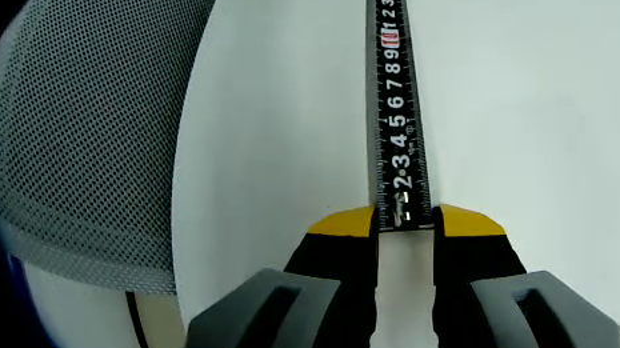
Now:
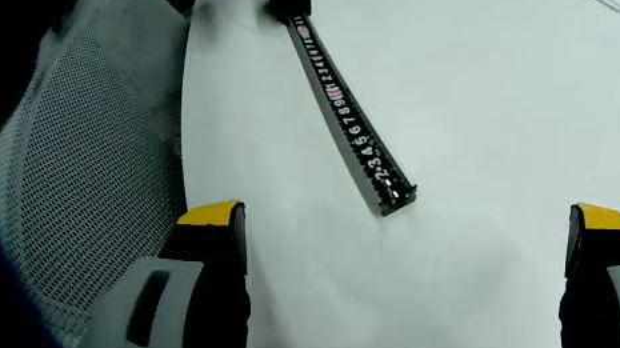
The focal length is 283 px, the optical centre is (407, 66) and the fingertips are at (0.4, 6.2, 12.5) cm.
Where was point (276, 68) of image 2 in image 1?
out of view
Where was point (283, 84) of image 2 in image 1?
[334, 5]
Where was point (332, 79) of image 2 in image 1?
[395, 17]
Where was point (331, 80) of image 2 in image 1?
[393, 18]
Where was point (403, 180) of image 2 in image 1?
[426, 205]
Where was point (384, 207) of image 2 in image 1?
[384, 223]
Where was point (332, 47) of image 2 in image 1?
out of view
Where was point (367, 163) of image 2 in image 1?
[391, 158]
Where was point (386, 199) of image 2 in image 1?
[391, 215]
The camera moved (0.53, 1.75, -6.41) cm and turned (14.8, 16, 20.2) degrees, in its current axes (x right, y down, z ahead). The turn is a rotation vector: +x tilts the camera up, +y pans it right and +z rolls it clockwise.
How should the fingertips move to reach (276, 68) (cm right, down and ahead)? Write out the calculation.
Match in image 1: out of view, so can't triangulate
Depth by eye ≈ 24.6 cm
Right of the camera ≈ -12.3 cm
Down from the camera ≈ 0.2 cm
From the fingertips = (right, down, depth) − fingertips = (-12.3, 0.2, 24.6) − (0.4, 6.2, 12.5) = (-12.7, -6.0, 12.1) cm
Between the fingers? no
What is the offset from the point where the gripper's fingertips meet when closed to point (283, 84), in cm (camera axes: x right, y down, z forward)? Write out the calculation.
Match in image 1: (334, 5)
Lens distortion: too large to triangulate
Depth by eye ≈ 23.3 cm
Right of the camera ≈ -11.0 cm
Down from the camera ≈ 1.6 cm
From the fingertips = (right, down, depth) − fingertips = (-11.0, 1.6, 23.3) − (0.4, 6.2, 12.5) = (-11.4, -4.6, 10.8) cm
Between the fingers? no
